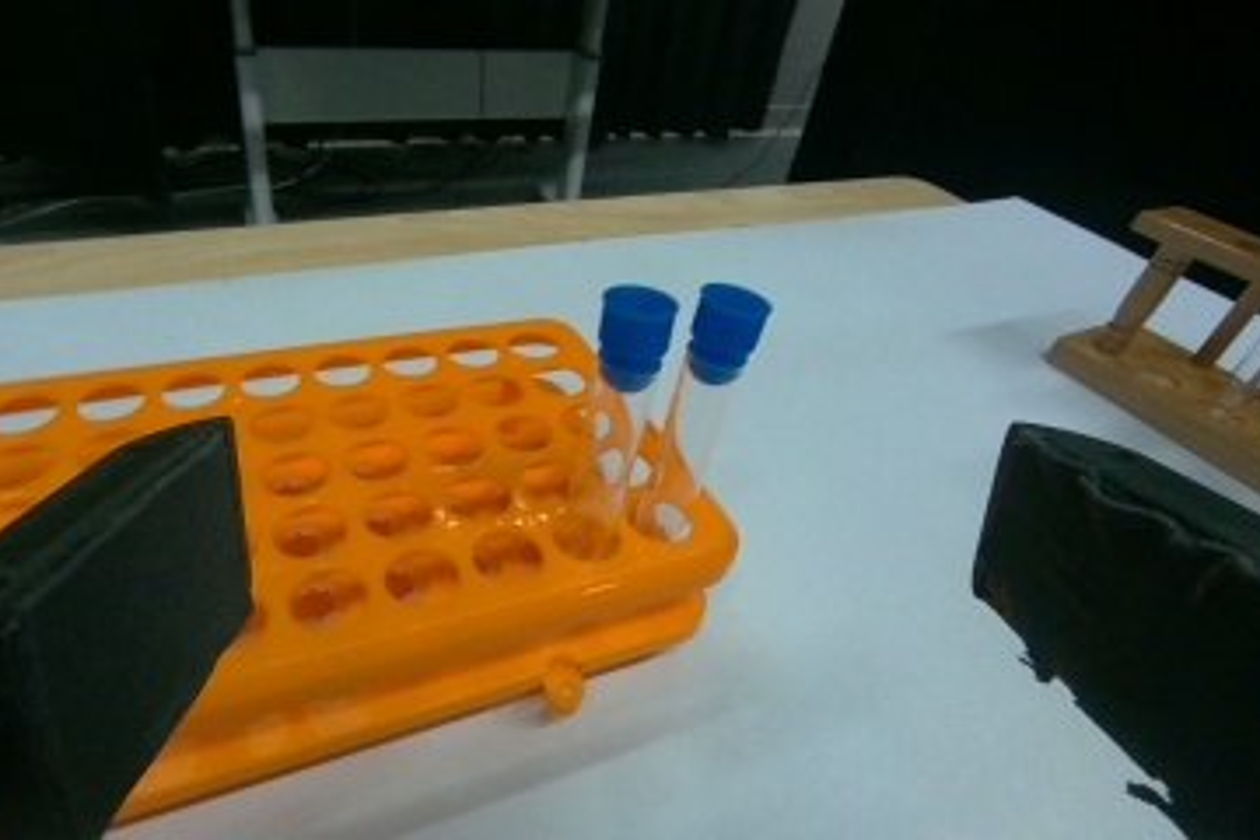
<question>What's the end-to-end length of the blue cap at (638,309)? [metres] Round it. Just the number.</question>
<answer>0.02</answer>
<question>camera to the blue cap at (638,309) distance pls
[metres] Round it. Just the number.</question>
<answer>0.16</answer>
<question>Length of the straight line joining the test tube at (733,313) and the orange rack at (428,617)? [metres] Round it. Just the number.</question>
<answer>0.10</answer>
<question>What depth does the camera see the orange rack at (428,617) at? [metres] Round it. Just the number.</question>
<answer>0.18</answer>
